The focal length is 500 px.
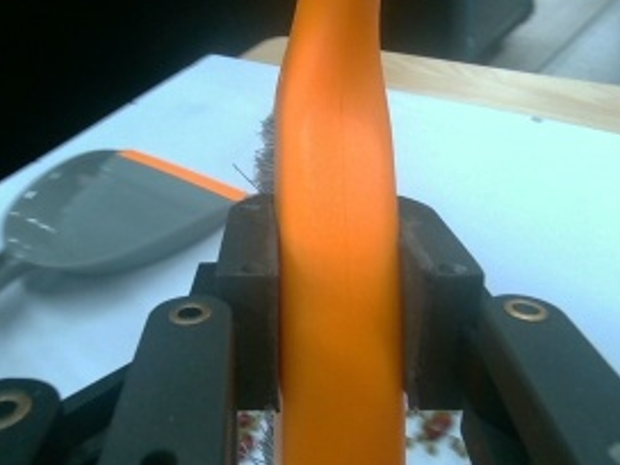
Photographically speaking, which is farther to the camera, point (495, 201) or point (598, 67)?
point (598, 67)

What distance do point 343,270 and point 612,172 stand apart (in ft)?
1.037

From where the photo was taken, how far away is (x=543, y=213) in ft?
1.031

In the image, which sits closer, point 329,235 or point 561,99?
point 329,235

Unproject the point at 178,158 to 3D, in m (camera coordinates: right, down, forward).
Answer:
(-0.119, -0.067, 0.445)

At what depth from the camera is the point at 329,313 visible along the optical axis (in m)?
0.083

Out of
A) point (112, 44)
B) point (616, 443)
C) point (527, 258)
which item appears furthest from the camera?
point (112, 44)

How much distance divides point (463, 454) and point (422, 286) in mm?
170

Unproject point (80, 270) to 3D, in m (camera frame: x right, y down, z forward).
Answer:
(-0.151, 0.025, 0.319)

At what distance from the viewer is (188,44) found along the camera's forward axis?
4.324ft

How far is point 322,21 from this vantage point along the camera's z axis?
80mm

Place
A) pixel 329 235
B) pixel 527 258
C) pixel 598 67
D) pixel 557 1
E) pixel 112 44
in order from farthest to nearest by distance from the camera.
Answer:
pixel 557 1
pixel 598 67
pixel 112 44
pixel 527 258
pixel 329 235

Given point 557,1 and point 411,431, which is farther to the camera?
point 557,1

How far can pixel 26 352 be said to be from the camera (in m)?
0.308

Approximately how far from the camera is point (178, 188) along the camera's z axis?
401 mm

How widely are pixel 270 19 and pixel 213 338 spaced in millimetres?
1617

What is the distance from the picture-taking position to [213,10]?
1360 millimetres

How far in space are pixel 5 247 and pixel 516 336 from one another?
0.362 m

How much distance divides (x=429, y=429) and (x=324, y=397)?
6.51 inches

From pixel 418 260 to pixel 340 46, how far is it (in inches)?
1.44

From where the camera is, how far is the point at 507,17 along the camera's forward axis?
1.795m

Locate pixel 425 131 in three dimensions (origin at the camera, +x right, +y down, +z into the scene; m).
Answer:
(0.092, -0.082, 0.405)

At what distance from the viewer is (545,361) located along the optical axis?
0.063 m
